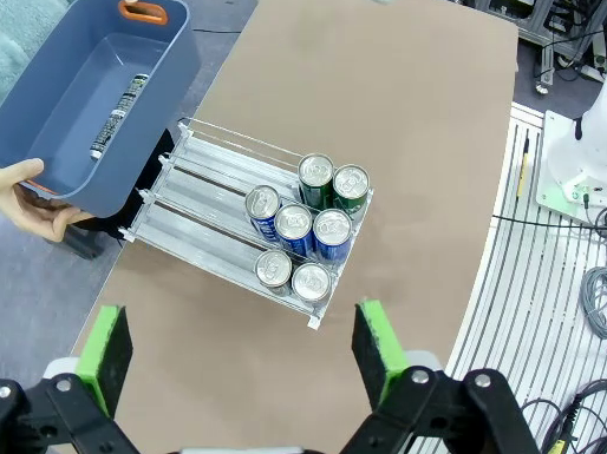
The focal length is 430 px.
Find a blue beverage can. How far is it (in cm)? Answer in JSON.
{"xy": [294, 217], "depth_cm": 57.2}
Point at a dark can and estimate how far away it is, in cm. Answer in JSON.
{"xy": [262, 199], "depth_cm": 59.4}
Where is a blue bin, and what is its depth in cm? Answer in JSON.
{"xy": [108, 40], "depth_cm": 64.4}
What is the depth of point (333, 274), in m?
0.66
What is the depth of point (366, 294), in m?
0.65
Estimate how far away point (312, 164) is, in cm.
59.8
